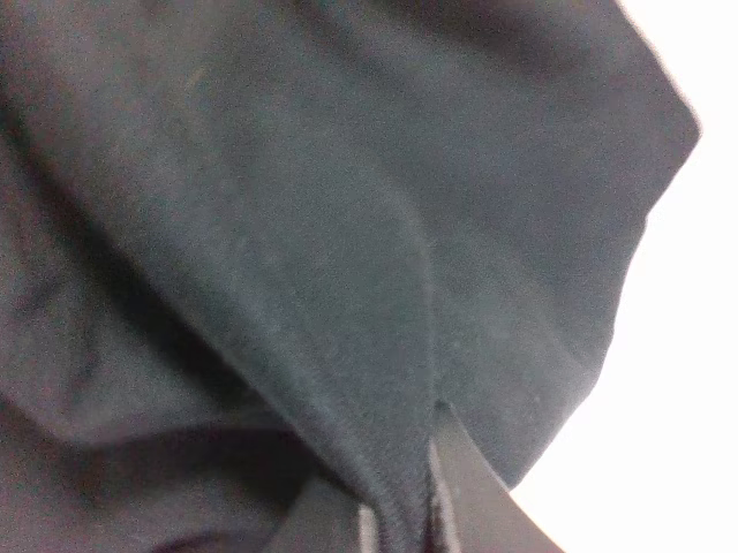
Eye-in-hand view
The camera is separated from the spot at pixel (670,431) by 0.38 metres.
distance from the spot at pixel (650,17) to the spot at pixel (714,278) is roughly 0.15 metres
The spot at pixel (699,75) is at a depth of 0.39 metres.
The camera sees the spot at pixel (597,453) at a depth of 0.36 metres.
